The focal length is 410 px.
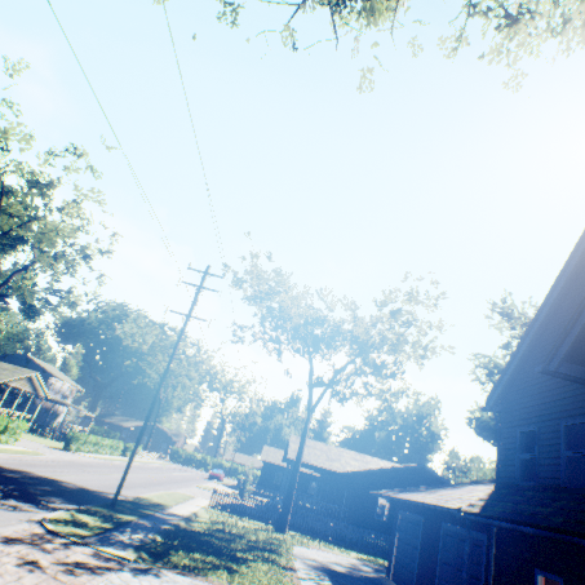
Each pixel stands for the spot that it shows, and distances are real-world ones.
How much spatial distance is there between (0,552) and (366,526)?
91.8 feet

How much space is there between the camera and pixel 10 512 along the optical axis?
42.2ft

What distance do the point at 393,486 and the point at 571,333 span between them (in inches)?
1109

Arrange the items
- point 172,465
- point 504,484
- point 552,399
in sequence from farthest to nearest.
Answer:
point 172,465 → point 504,484 → point 552,399

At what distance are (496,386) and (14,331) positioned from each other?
80.5 metres

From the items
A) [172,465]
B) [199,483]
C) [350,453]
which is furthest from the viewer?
[172,465]

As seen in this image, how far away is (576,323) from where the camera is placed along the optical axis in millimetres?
8403

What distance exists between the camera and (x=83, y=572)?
9.38 metres

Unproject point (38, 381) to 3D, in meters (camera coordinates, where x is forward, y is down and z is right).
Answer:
(50.42, 10.71, -30.20)

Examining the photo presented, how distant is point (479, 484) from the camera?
19.3 metres

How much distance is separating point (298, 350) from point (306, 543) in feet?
46.8

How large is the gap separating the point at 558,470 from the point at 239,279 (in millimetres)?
22853

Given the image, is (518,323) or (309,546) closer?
(309,546)

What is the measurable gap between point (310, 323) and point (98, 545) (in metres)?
19.7

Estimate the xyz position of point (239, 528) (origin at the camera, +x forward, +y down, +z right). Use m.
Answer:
(21.69, 12.44, -2.72)

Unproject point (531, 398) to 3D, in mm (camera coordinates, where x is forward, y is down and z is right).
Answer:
(12069, 3187, 7178)

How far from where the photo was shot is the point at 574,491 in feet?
30.3

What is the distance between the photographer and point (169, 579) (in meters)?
10.6

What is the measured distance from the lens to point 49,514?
44.2 ft

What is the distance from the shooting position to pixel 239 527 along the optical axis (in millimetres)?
21726

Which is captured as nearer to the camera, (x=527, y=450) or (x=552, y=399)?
(x=552, y=399)

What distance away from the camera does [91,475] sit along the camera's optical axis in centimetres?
2711

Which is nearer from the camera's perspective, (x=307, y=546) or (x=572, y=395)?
(x=572, y=395)
